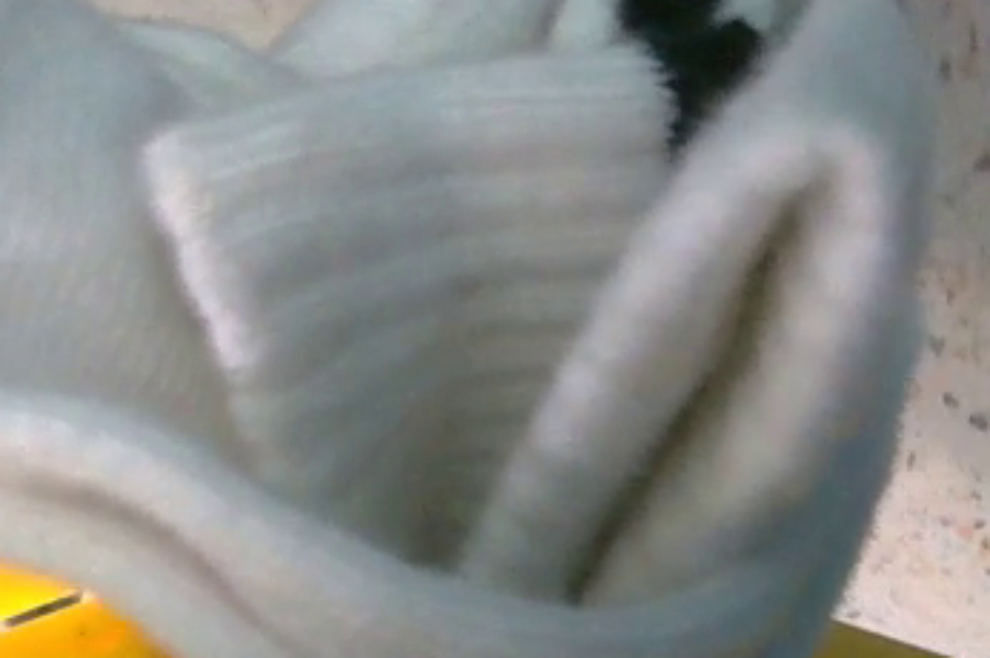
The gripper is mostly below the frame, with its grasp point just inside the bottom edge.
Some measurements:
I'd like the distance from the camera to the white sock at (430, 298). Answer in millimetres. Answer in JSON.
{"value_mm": 60}
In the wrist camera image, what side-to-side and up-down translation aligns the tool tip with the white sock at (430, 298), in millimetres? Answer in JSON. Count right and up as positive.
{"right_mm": 0, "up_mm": 42}
